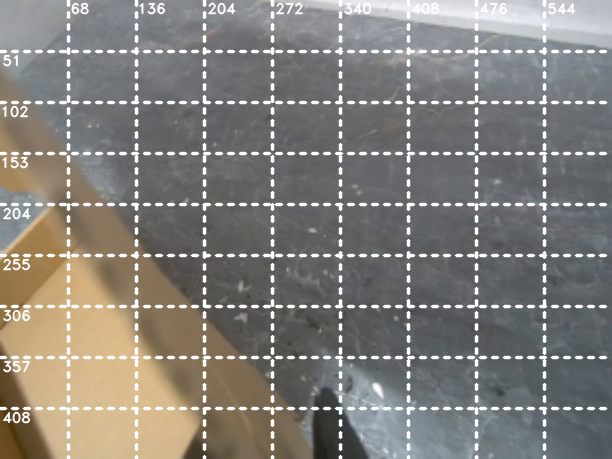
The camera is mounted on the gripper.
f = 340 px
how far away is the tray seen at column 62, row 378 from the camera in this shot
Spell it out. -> two hundred seventy-eight millimetres
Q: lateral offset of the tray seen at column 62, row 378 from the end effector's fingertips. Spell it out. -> left: one hundred seventy-seven millimetres
